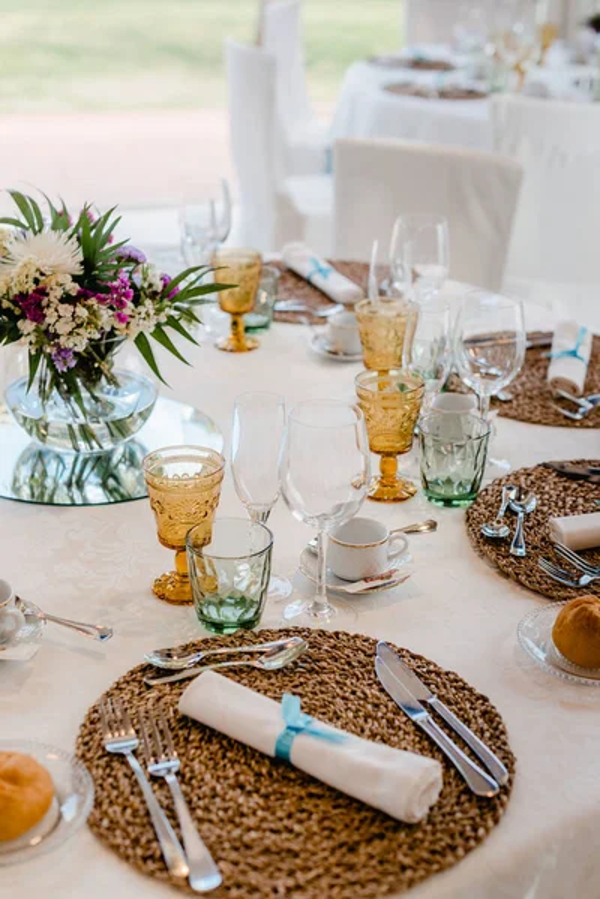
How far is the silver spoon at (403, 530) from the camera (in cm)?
131.9
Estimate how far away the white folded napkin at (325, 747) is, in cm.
89.2
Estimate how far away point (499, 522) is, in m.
1.309
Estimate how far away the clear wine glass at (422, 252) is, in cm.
198.3
